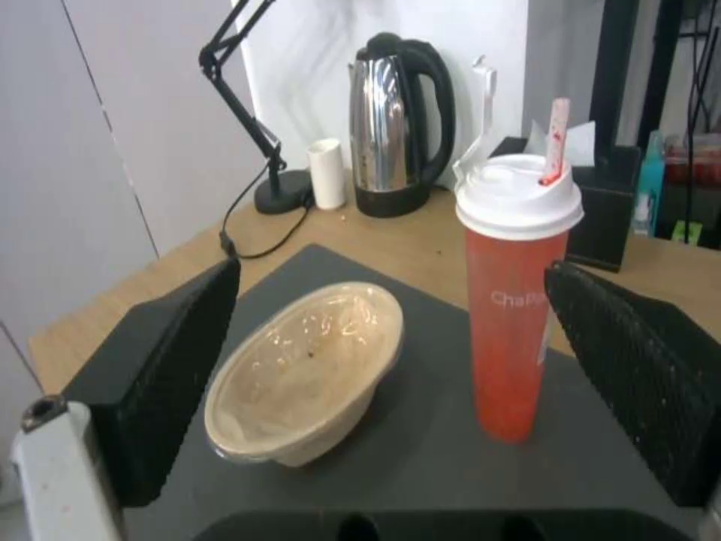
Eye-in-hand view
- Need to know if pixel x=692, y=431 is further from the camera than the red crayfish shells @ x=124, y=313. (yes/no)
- No red crayfish shells in view, so I can't say.
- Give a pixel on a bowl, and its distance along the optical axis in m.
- x=307, y=368, 0.416 metres
